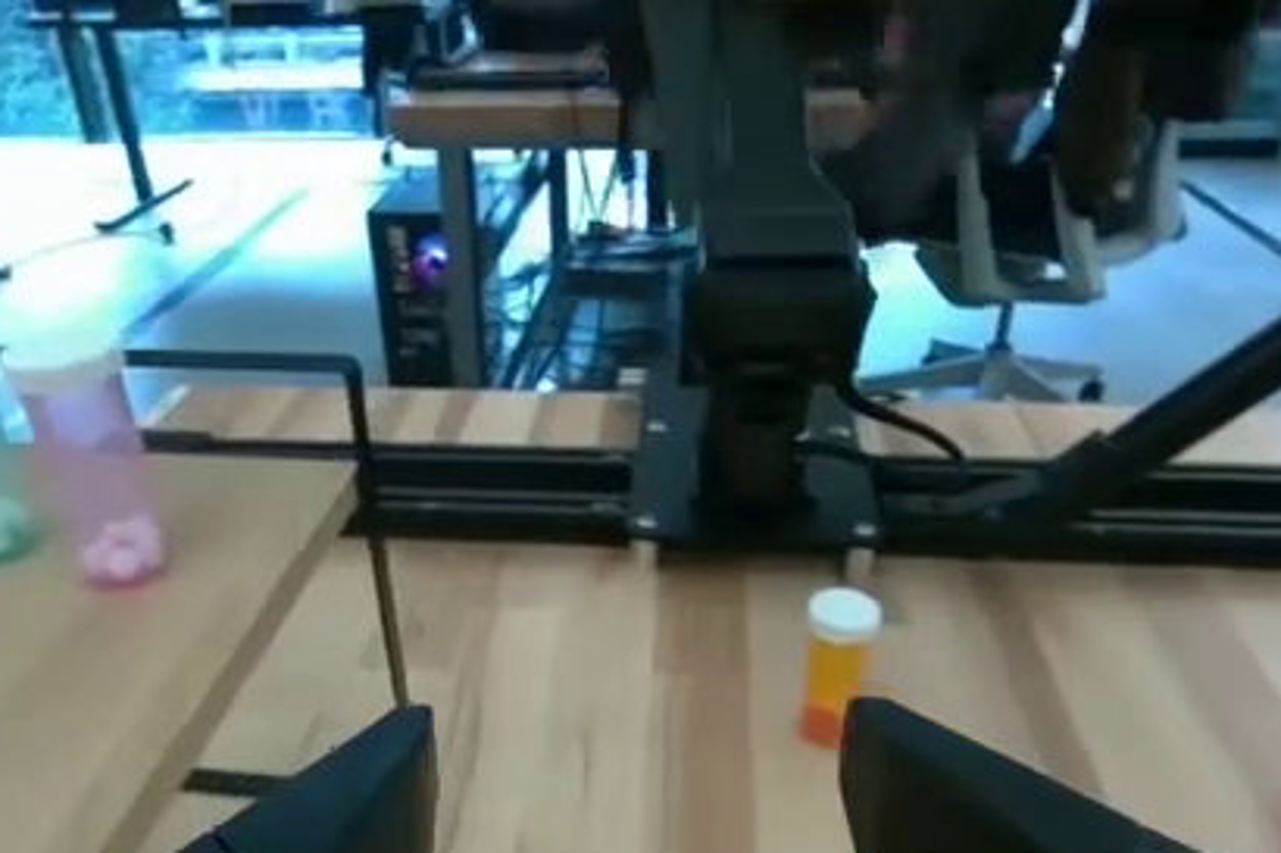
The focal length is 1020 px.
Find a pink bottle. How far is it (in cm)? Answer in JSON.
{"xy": [67, 370], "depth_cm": 22.8}
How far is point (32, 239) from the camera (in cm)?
372.1
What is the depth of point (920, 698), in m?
0.43
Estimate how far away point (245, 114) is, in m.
4.17
